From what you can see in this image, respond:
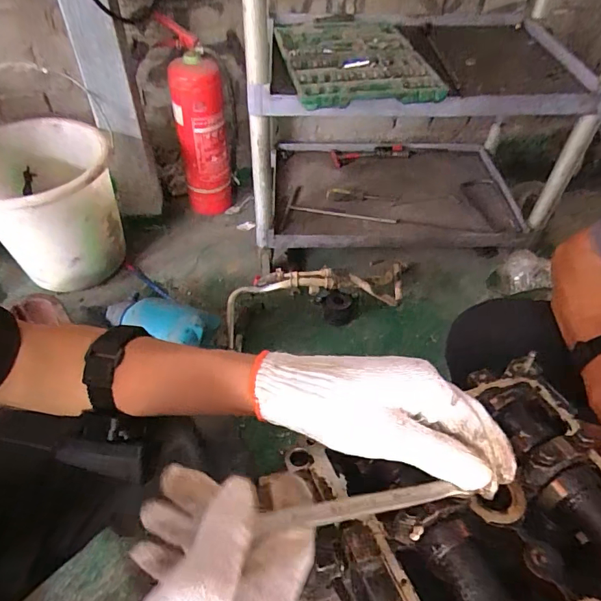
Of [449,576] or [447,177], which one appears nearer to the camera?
[449,576]

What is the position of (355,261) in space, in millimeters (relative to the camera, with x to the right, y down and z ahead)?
(141, -100, 1180)

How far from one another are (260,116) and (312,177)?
381mm

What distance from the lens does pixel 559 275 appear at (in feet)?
1.820

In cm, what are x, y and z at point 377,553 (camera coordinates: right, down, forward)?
(4.5, 14.9, 26.0)

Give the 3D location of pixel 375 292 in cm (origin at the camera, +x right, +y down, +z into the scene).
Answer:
(16.7, -1.8, 101.5)

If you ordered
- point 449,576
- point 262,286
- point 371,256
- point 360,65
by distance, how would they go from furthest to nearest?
point 371,256 > point 262,286 > point 360,65 > point 449,576

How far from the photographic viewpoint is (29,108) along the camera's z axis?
115.8cm

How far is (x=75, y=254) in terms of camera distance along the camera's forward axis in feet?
3.295

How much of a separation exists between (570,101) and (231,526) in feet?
3.216

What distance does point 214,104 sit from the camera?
3.523 ft

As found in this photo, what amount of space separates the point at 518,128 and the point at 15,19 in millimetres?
1405

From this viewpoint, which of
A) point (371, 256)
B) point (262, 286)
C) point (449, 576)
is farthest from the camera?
point (371, 256)

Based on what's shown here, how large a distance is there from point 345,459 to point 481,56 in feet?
3.480

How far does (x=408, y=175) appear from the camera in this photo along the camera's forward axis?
121.2 centimetres

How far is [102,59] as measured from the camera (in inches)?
35.77

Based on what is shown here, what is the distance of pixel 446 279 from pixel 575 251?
646mm

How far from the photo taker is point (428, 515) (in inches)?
10.11

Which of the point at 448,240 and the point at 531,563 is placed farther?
the point at 448,240

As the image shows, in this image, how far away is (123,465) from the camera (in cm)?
30.6

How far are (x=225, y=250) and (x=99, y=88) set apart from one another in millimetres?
456

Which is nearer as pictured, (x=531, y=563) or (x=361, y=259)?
(x=531, y=563)

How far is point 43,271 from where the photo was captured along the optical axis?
102.9 centimetres
